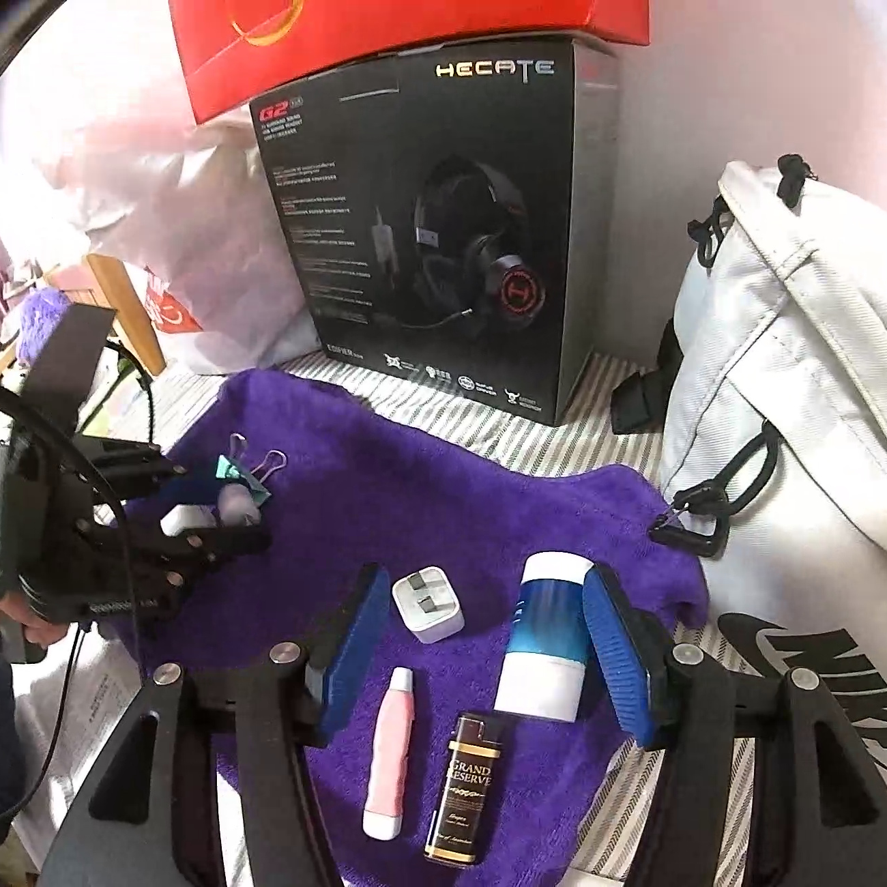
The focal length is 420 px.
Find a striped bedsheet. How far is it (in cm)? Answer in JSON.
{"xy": [546, 444], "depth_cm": 27.4}
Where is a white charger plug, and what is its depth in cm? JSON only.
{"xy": [428, 604], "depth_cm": 18.0}
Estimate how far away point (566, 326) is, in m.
0.219
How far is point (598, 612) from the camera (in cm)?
10.3
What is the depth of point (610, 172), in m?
0.197
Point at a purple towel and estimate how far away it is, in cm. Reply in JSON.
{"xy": [410, 505], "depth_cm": 24.2}
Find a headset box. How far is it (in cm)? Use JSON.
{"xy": [451, 226], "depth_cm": 19.3}
